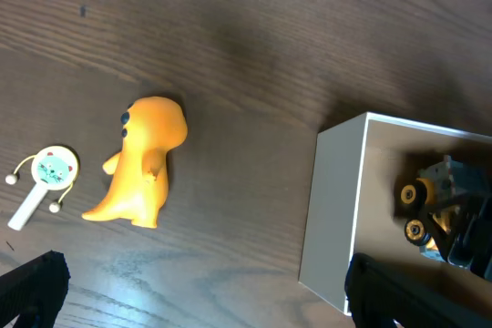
do the fingertips overshoot the orange toy @ (155, 131) when the gripper goes 20 inches forward? Reply YES or NO.
=> YES.
gripper right or left of the small white rattle toy @ (56, 163)?
=> Right.
With the gripper not moving, is it right or left that the orange toy @ (155, 131) must go in the image to align with it?
=> Right.
Would the fingertips end up short of the small white rattle toy @ (56, 163) if the gripper moved forward exactly 5 inches? Reply YES or NO.
=> YES.
